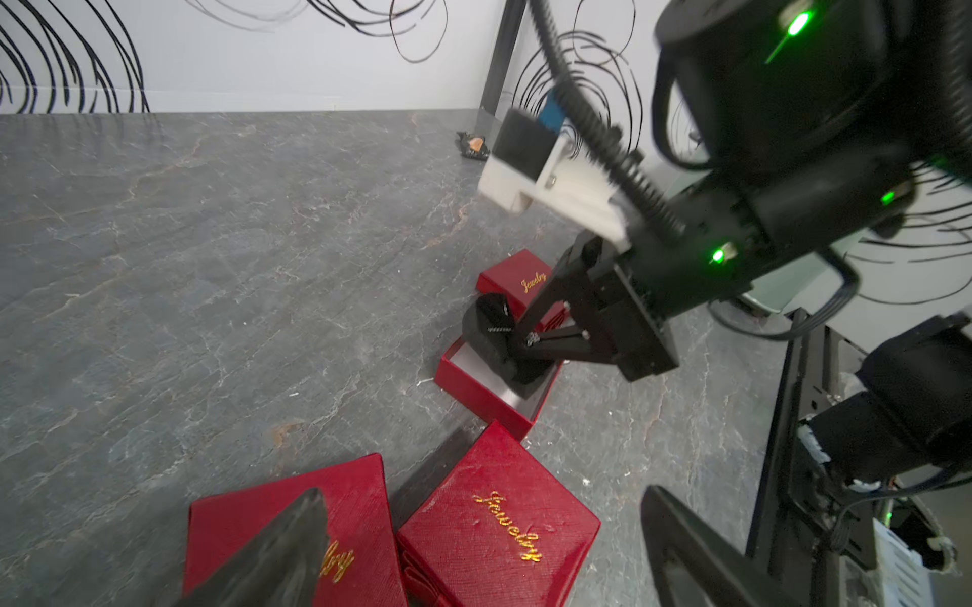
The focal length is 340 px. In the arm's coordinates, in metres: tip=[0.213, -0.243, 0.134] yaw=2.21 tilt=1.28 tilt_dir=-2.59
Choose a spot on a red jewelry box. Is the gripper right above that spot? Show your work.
Red jewelry box: at (497, 540)
Spot straight below the gripper: (423, 572)
Offset right in the picture ~ 0.037 m
Offset up in the picture ~ 0.015 m
Picture right, in the arm's axes = (cos(yaw), sin(yaw)) = (cos(2.21), sin(2.21)) = (-0.597, 0.803)
Picture up, in the arm's axes = (-sin(yaw), cos(yaw)) = (-0.803, -0.597)
Move = offset right * picture right + offset up * picture up = 0.037 * (-0.597, 0.803) + 0.015 * (-0.803, -0.597) = (-0.034, 0.021) m
New position = tip + move = (0.213, -0.243) + (-0.034, 0.021) = (0.179, -0.222) m
Distance to move = sqrt((-0.034)**2 + 0.021**2) = 0.040 m
Lined up (within 0.02 m)? 0.040 >= 0.02, so no
